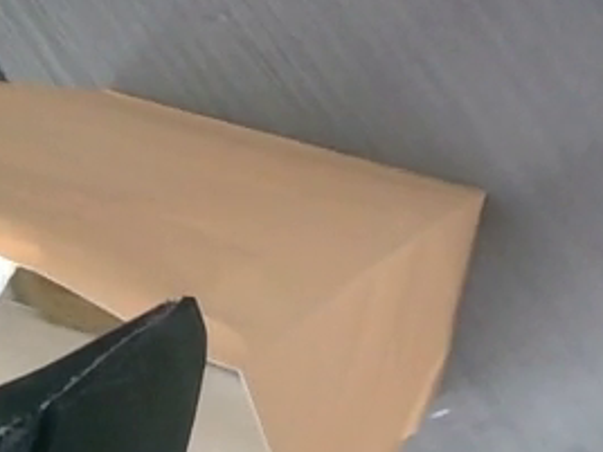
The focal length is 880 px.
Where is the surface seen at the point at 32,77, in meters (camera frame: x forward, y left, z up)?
(0.505, 0.143, 0.080)

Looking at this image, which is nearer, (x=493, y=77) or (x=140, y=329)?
(x=140, y=329)

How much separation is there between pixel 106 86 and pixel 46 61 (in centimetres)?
3.8

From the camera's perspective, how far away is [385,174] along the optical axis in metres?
0.418

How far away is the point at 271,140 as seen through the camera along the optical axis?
1.455 feet

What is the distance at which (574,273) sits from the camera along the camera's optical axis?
0.416m

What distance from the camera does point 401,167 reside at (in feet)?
1.445

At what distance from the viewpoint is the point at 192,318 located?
15.2 centimetres

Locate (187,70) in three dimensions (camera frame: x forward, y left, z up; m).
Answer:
(0.473, 0.057, 0.081)

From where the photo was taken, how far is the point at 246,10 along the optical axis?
1.504ft

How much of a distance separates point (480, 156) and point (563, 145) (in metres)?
0.041

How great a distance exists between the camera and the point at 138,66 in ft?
1.584

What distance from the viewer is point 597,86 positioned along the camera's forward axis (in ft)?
1.321

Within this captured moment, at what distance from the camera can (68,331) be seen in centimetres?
44.0

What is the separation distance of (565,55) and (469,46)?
0.047 m

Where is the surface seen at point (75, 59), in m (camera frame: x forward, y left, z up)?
(0.494, 0.118, 0.089)

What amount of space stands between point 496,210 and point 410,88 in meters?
0.074

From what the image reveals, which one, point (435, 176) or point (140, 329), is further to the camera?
point (435, 176)

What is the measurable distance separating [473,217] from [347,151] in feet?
0.251
